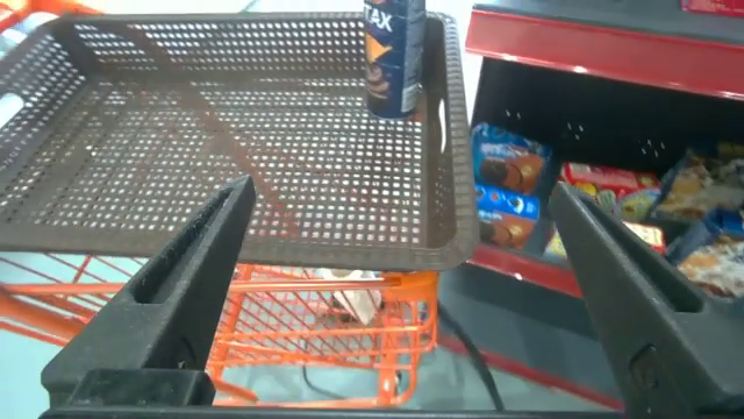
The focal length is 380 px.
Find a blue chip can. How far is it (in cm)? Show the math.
Location: (393, 58)
Edge pixels: (366, 59), (421, 59)
Size in the image = 421 - 366 = 55 px
Physical size ≈ 5.6 cm
Distance = focal length · physical size / size in the image = 380 · 5.6 / 55 = 38.7 cm
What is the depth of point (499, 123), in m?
0.706
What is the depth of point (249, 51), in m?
0.500
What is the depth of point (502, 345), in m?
0.947
